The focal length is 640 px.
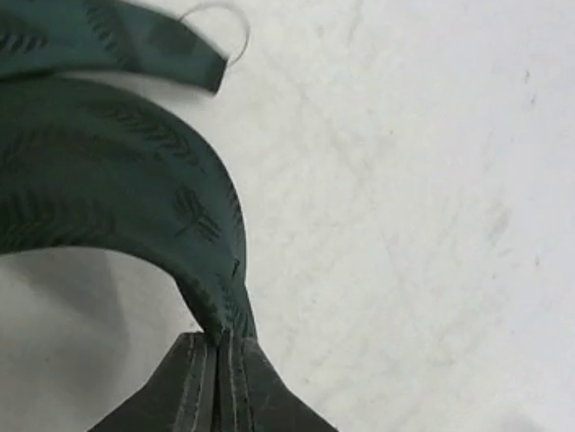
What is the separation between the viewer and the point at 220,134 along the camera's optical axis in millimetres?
267

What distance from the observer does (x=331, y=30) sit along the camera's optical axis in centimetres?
30.3

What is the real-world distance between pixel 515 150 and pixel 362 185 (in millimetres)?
137

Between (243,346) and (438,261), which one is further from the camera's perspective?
(438,261)

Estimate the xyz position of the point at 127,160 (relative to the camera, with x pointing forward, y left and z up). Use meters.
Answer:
(0.154, 0.039, 0.013)

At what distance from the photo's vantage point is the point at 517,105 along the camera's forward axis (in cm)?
41.0

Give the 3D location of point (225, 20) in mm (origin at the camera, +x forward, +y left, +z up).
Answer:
(264, 26, 79)

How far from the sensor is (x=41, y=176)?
0.488 ft

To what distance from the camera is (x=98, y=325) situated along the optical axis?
0.237 meters

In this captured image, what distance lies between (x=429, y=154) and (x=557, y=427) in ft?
0.869

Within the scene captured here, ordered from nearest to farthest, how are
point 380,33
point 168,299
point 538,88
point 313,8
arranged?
1. point 168,299
2. point 313,8
3. point 380,33
4. point 538,88

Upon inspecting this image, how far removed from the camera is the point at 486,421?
0.425 m

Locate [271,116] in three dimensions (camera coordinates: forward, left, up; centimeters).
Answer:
(28.4, 0.8, 4.3)

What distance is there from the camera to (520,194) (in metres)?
0.423

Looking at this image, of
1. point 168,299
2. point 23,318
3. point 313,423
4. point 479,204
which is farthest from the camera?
point 479,204

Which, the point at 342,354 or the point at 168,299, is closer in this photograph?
the point at 168,299

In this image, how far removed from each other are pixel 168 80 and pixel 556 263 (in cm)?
33.5

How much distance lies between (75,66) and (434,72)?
0.217 m

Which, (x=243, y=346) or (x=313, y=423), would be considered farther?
(x=243, y=346)

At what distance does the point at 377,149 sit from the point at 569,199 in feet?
0.663

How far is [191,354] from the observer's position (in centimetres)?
12.2

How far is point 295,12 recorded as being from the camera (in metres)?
0.288

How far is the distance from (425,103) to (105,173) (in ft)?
0.783
